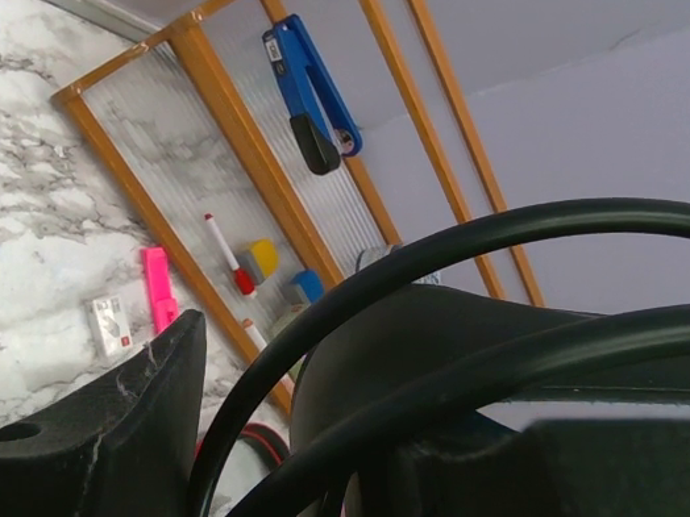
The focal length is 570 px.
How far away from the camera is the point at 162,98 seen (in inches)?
24.45

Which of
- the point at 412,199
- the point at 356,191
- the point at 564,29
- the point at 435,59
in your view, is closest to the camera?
the point at 435,59

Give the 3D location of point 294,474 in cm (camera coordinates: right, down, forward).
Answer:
(-0.7, 2.9, 7.6)

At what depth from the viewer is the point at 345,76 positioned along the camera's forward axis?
0.703 metres

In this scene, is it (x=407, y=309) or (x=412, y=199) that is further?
(x=412, y=199)

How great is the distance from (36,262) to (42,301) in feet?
0.116

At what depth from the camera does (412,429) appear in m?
0.074

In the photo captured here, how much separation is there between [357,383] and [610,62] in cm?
81.8

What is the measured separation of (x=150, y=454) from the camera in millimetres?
83

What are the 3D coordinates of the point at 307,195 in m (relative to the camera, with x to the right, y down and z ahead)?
(-0.040, -0.065, 0.581)

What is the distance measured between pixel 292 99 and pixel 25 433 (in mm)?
511

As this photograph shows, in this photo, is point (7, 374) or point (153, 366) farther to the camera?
point (7, 374)

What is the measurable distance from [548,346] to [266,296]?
646 millimetres

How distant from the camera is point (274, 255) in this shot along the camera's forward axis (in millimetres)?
693

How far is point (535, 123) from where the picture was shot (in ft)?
2.725

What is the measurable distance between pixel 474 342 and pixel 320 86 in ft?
1.682

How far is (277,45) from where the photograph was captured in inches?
20.99

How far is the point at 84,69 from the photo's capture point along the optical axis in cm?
54.7

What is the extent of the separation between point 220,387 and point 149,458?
579mm

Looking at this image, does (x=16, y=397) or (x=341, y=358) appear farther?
(x=16, y=397)

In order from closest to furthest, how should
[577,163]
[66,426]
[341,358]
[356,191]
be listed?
[66,426] < [341,358] < [356,191] < [577,163]

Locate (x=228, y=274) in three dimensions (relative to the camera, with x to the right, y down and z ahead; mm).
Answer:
(-139, 18, 666)

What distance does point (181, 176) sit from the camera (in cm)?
62.9
